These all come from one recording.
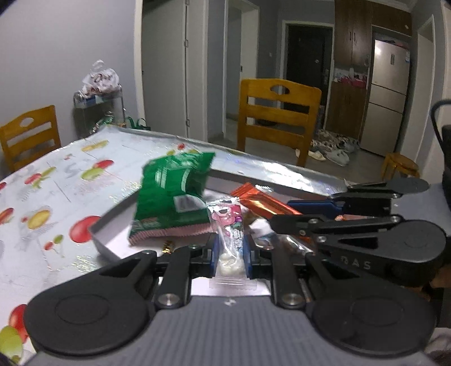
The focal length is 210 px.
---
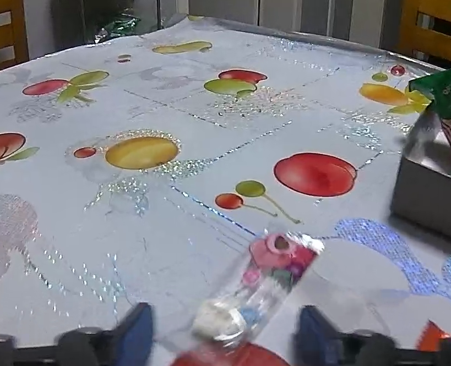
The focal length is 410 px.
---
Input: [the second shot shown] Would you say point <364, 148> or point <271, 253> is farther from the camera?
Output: Point <364, 148>, it's more distant.
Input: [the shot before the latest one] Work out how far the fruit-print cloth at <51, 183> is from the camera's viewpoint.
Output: Estimated at 0.351 metres.
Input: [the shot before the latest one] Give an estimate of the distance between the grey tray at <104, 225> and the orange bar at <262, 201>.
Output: I'd say 0.188 metres.
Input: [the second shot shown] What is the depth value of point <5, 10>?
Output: 1.040 metres.
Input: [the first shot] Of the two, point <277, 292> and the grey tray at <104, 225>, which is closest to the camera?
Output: I'd say point <277, 292>.
